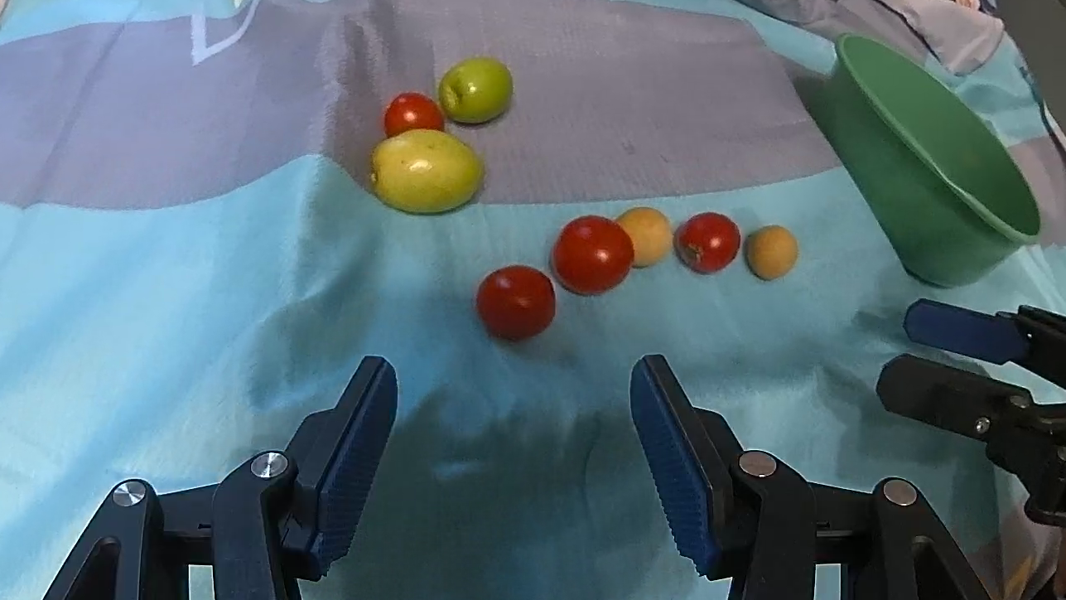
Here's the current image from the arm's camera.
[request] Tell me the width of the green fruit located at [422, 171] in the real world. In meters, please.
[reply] 0.046 meters
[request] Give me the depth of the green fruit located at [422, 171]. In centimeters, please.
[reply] 19.5 centimeters
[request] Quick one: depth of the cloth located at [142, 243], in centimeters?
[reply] 16.8 centimeters
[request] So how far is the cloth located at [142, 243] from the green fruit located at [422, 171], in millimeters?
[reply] 124 millimeters
